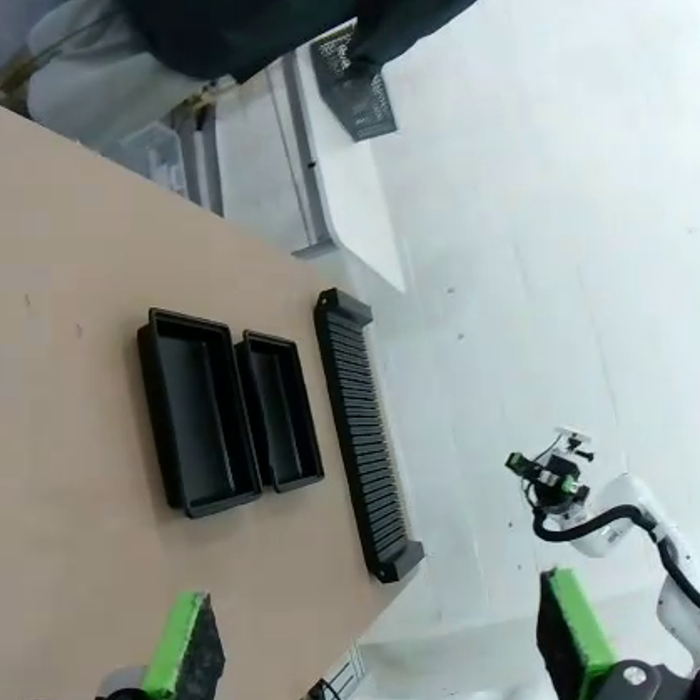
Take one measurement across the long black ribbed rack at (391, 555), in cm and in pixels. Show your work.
Actual span ~ 46.1 cm
Opposite edges: (336, 290), (399, 579)
Span in pixels = sqrt((399 - 336)**2 + (579 - 290)**2) = 296 px
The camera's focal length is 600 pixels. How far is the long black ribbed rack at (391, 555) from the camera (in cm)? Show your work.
Depth = focal length * actual span / span in pixels = 600 * 46.1 / 296 = 93.4 cm
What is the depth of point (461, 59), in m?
2.15
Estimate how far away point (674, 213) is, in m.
1.90
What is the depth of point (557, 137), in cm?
203.0
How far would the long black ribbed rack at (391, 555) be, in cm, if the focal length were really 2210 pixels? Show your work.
Depth = focal length * actual span / span in pixels = 2210 * 46.1 / 296 = 344.2 cm
